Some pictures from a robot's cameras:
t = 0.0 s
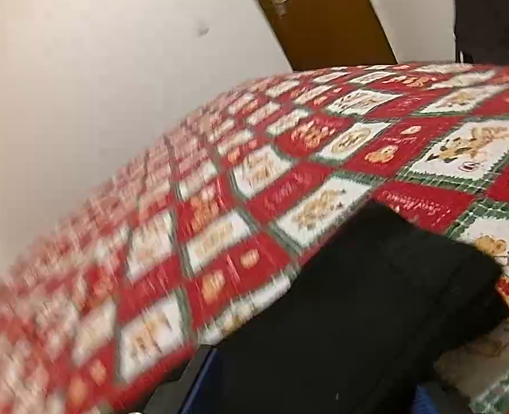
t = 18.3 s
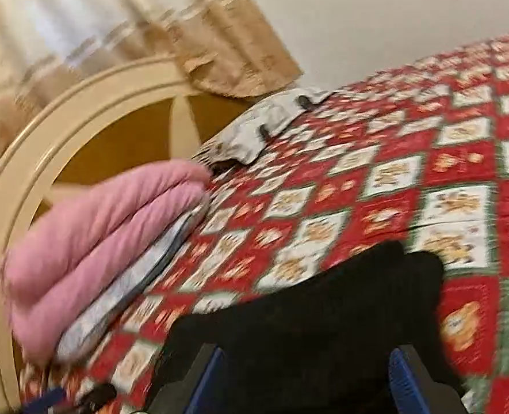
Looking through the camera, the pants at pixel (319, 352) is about 0.26 m away.
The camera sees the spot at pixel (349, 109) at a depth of 0.96 m.
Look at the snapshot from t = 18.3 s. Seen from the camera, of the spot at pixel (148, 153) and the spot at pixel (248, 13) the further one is the spot at pixel (248, 13).
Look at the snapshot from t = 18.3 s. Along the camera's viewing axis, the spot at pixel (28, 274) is 0.54 m out.
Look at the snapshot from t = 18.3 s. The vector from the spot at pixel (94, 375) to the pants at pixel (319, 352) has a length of 0.42 m.
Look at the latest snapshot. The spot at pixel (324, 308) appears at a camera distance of 0.30 m.
